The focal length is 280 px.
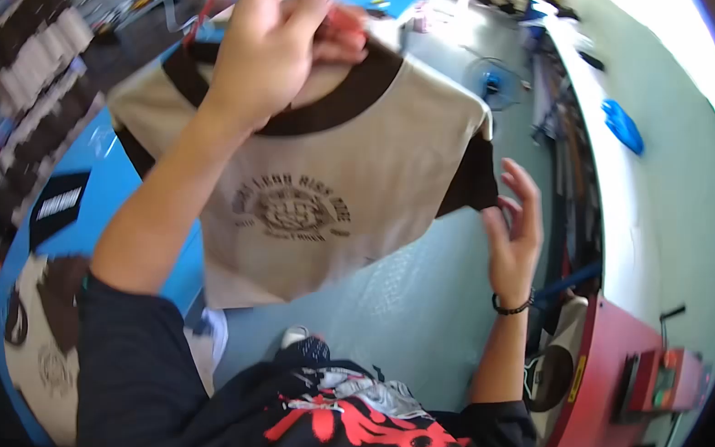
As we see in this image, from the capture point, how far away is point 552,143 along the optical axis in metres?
1.864

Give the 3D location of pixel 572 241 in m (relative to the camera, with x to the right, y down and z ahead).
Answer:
(1.324, 0.117, 1.336)

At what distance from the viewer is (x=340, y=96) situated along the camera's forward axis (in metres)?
0.231

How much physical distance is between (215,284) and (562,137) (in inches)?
100.62

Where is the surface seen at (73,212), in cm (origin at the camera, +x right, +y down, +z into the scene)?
(-110.6, -3.6, 67.5)

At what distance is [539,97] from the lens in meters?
2.153

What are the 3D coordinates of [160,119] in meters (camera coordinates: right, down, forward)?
(-0.195, -0.105, 0.217)

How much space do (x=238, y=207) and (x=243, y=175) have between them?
0.209 ft

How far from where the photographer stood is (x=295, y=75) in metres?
0.152

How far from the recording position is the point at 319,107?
9.48 inches

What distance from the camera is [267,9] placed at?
0.129 metres

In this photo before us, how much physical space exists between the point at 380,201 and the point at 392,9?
1722mm

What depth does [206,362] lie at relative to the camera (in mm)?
621

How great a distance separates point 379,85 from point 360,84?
0.052 ft

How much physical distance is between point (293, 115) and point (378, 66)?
9.4 cm

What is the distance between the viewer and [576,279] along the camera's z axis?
1281 mm

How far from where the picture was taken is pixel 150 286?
0.201m
